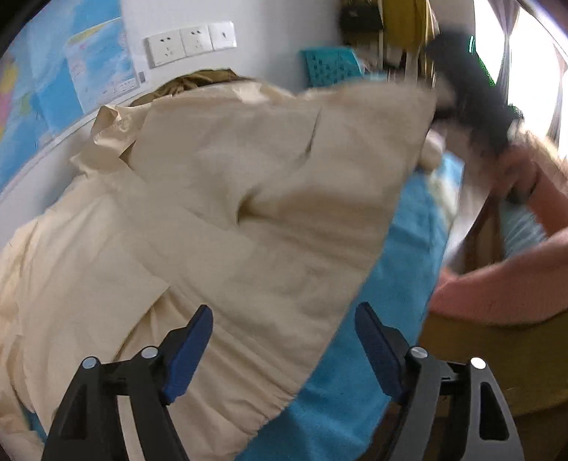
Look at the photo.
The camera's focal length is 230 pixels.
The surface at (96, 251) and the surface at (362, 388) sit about 10.4 inches from each other.
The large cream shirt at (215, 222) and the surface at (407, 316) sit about 7.2 inches from each other.
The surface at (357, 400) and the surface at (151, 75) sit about 23.5 inches from each other.
